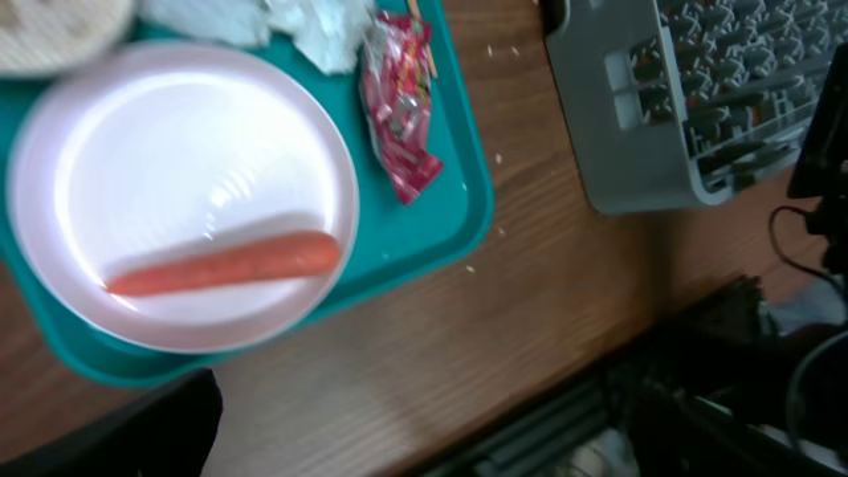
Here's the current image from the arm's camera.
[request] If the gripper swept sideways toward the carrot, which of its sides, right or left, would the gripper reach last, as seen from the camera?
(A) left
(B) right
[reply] A
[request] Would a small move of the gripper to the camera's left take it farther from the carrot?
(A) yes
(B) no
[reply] B
